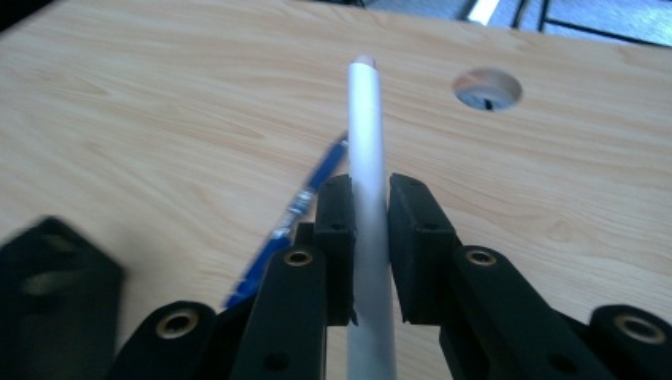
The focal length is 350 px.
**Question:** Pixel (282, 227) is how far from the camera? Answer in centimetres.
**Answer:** 20.4

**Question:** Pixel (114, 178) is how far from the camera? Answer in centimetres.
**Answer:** 25.7

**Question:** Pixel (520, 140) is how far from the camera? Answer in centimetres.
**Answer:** 23.0

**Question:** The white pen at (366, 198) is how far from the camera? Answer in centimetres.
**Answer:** 10.7

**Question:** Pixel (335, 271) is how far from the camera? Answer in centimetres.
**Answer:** 7.8

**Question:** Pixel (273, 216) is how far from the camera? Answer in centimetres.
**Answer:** 21.9

